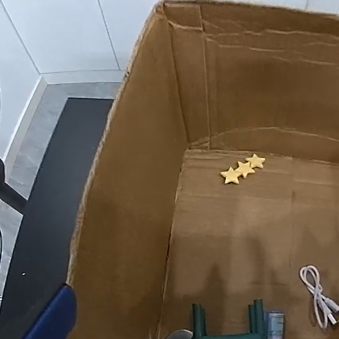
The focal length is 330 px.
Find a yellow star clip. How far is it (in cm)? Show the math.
Pixel: (243, 168)
Endpoints: (224, 181), (262, 157)
Apparent span = sqrt((262 - 224)^2 + (181 - 157)^2) = 45 px
Actual span: about 5.3 cm
Depth = focal length * actual span / apparent span = 330 * 5.3 / 45 = 38.9 cm
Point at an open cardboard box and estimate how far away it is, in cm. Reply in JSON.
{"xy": [125, 220], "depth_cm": 19.9}
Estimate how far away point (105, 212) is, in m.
0.17
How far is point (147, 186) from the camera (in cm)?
24.3
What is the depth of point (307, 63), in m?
0.25
